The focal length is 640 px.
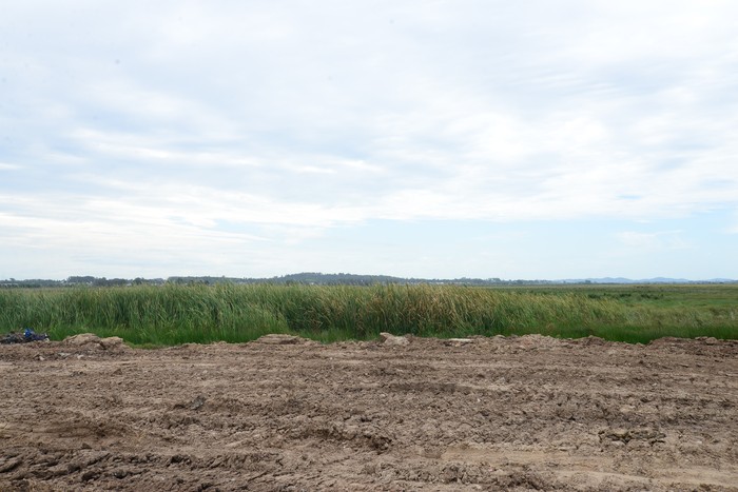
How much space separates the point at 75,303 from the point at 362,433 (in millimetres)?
14554

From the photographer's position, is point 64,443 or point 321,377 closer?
point 64,443

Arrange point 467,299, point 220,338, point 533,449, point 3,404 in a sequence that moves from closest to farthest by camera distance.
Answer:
point 533,449
point 3,404
point 220,338
point 467,299

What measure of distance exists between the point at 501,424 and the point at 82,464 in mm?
3541

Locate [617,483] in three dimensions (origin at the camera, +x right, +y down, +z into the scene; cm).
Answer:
(171, 163, 442)

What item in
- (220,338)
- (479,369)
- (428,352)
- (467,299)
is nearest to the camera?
(479,369)

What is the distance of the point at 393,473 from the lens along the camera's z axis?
4.62 m

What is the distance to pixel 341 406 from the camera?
6418 mm

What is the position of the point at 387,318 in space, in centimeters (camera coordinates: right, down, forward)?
(44, 173, 1528)

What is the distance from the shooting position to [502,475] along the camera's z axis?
4531 millimetres

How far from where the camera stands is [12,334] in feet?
46.8

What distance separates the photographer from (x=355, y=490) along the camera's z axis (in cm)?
433

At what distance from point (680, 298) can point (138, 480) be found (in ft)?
164

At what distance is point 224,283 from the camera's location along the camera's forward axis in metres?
18.1

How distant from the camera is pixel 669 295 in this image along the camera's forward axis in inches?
2328

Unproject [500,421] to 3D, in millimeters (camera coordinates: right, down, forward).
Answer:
(1204, 1614, 5883)

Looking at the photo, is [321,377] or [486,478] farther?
[321,377]

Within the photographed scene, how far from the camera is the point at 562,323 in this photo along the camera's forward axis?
14.9 meters

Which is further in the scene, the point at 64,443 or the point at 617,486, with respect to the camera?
the point at 64,443

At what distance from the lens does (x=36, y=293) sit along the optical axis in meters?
19.5

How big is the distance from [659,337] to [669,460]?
7.81m

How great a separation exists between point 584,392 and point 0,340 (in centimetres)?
1204

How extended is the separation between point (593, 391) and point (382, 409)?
7.81 ft
